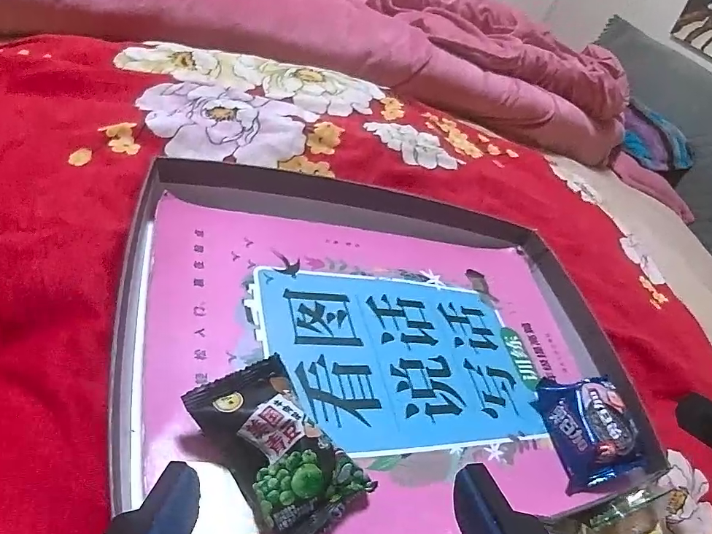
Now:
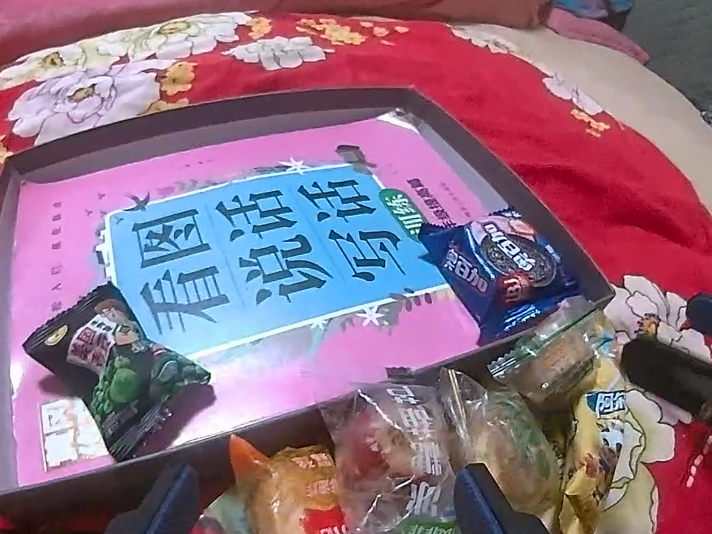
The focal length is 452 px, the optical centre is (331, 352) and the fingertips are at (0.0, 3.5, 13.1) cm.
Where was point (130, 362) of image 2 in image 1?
[317, 458]
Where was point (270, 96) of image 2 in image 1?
[417, 199]
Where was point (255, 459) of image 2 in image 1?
out of view
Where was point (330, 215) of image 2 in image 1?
[463, 342]
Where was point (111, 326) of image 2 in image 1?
[299, 414]
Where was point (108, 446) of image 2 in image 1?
out of view
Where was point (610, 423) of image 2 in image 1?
out of view
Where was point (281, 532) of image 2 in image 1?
out of view
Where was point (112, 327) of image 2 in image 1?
[300, 415]
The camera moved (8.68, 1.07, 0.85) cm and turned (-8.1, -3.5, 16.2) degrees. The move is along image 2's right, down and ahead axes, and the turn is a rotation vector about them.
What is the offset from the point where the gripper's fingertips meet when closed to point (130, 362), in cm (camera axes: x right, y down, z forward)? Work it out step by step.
In image 1: (317, 458)
Lens distortion: noticeable, but triangulation still works here
Without the rotation = (317, 458) rotated by (8.1, 3.5, -16.2) degrees = (365, 389)
Disparity in x = 365 - 130 = 235 px
Pixels from centre = 365 - 331 = 34 px
Depth = (focal length · move right - pixels from centre · move ahead) / disparity = (452 · 8.68 - 34 · 0.85) / 235 = (3923.36 - 28.9) / 235 = 3894.46 / 235 = 16.6 cm
Right of the camera ≈ -7.9 cm
Down from the camera ≈ 0.4 cm
From the fingertips = (right, down, depth) - fingertips = (-7.9, 0.4, 16.6) - (0.0, 3.5, 13.1) = (-7.9, -3.1, 3.5) cm
Between the fingers? no
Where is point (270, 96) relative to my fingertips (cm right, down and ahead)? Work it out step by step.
In image 1: (417, 199)
Lens distortion: too large to triangulate
Depth ≈ 27.5 cm
Right of the camera ≈ -4.3 cm
Down from the camera ≈ -17.8 cm
From the fingertips = (right, down, depth) - fingertips = (-4.3, -17.8, 27.5) - (0.0, 3.5, 13.1) = (-4.3, -21.3, 14.4) cm
Between the fingers? no
